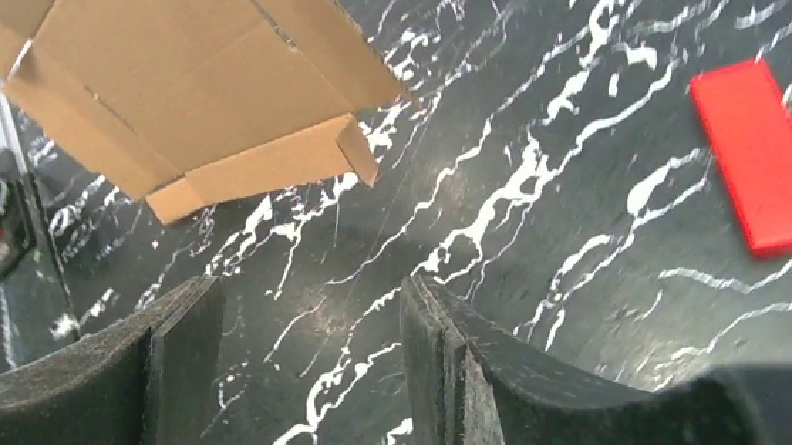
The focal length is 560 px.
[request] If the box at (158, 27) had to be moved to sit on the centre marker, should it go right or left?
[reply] right
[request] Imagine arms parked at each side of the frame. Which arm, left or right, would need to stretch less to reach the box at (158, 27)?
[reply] left
